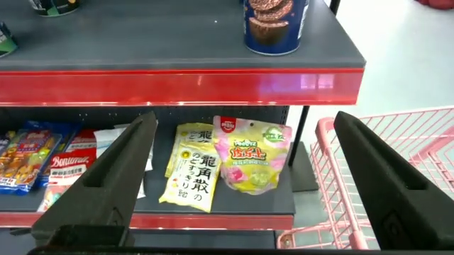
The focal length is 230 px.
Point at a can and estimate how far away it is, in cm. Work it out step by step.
Position in the image: (274, 17)
Endpoints: (244, 27), (302, 27)
Apparent span = 302 − 244 = 58 px
Physical span ≈ 6.2 cm
Depth = focal length × physical span / apparent span = 230 × 6.2 / 58 = 24.6 cm
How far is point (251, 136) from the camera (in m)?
0.51
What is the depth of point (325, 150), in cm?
44.0
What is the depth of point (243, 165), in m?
0.55
